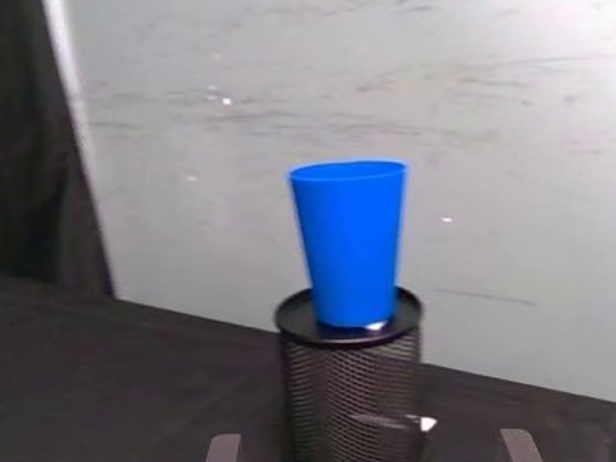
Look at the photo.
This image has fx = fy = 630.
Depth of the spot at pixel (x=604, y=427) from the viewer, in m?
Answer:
0.386 m
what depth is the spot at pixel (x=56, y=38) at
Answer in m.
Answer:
1.009 m
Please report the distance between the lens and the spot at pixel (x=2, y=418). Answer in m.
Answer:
0.453 m
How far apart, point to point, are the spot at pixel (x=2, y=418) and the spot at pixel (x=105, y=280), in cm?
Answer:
68.2 cm
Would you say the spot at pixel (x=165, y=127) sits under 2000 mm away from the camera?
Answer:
Yes
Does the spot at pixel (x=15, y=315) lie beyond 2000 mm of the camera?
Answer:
No
